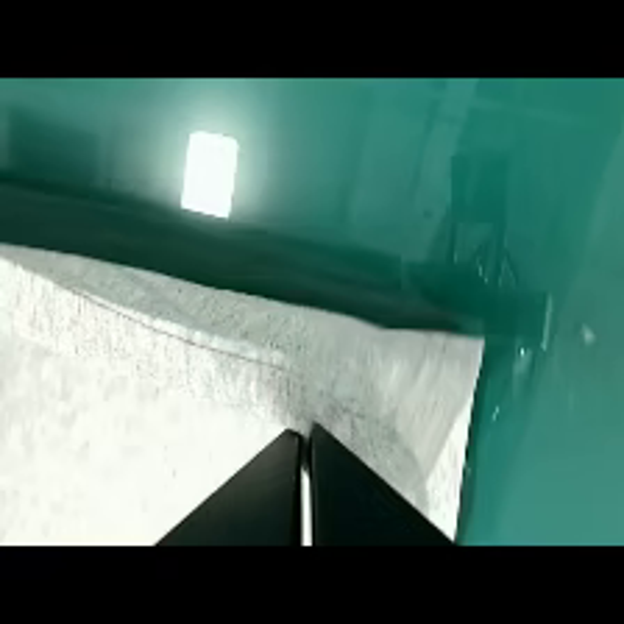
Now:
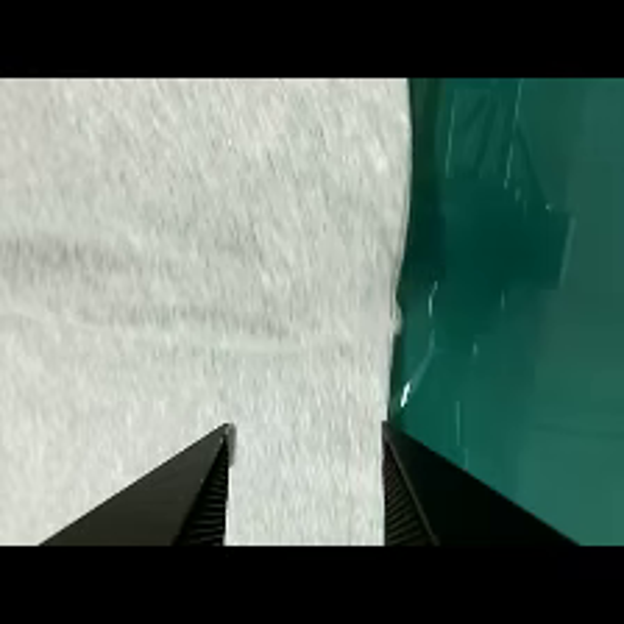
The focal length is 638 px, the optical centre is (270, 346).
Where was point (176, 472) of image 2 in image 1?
on the gripper
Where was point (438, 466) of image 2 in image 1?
on the gripper
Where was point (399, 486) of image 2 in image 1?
on the gripper
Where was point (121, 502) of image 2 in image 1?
on the gripper
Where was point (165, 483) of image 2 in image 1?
on the gripper
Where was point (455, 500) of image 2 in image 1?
on the gripper
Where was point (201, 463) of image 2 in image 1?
on the gripper
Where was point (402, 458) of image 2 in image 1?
on the gripper
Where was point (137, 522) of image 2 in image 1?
on the gripper
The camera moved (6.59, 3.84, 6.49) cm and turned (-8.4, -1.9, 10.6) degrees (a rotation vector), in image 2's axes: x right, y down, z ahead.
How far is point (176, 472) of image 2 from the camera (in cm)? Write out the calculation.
Match in image 1: it moves with the camera, so can't triangulate
Depth by eye ≈ 13.3 cm
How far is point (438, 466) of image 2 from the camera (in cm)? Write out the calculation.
Match in image 1: it moves with the camera, so can't triangulate
Depth by eye ≈ 14.1 cm
